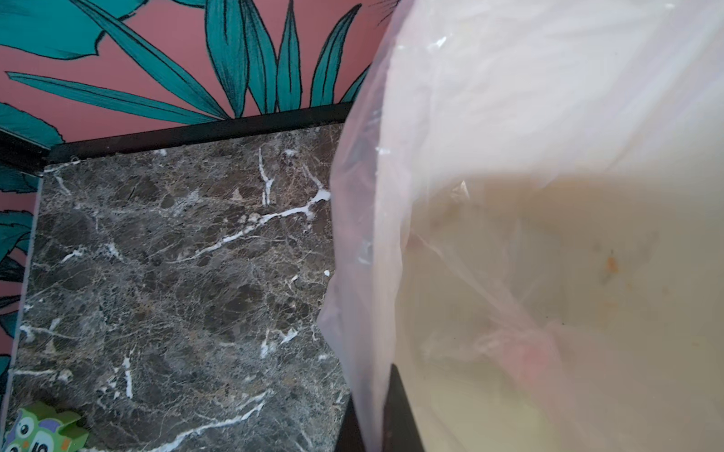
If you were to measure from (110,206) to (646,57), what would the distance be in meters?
0.512

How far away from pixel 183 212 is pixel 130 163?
0.099m

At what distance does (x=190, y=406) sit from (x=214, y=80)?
33.1 centimetres

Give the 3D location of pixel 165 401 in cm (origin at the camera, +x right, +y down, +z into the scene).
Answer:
(-20.5, 17.2, 34.3)

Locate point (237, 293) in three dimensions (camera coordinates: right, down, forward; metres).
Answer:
(-0.139, 0.070, 0.356)

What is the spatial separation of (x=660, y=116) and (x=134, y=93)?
0.476m

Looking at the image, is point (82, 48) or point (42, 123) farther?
point (42, 123)

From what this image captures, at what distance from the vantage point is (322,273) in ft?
1.145

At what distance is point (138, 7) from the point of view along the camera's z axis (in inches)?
10.23

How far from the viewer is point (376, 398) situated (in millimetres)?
76

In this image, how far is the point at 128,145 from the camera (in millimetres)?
428

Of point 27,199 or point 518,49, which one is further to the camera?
point 27,199

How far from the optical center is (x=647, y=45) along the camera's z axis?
118mm

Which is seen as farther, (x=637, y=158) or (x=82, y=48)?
(x=82, y=48)

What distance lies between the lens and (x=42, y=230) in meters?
0.396

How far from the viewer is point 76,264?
0.384 metres

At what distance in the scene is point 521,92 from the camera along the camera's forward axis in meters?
0.139
